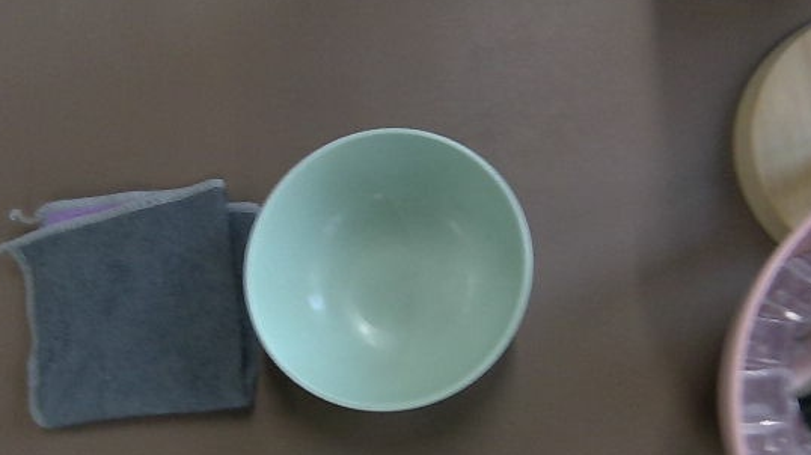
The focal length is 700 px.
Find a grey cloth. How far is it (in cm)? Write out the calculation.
Pixel: (139, 306)
Edges: (124, 193), (147, 416)
Size in pixels = √((147 − 124)² + (416 − 193)²) = 224 px
Actual size ≈ 12.6 cm
Distance = focal length × actual size / size in pixels = 700 × 12.6 / 224 = 39.4 cm
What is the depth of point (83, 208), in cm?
39.4
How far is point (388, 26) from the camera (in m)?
0.402
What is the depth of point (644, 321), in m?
0.362
